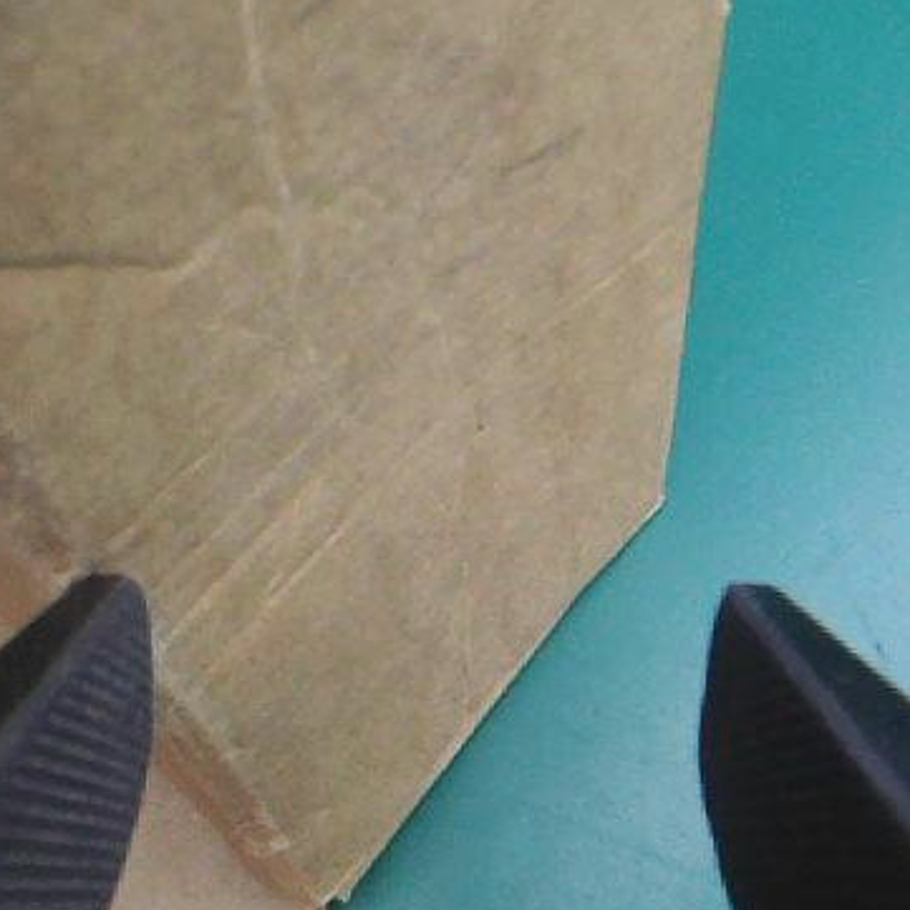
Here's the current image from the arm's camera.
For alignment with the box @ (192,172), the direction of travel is left.
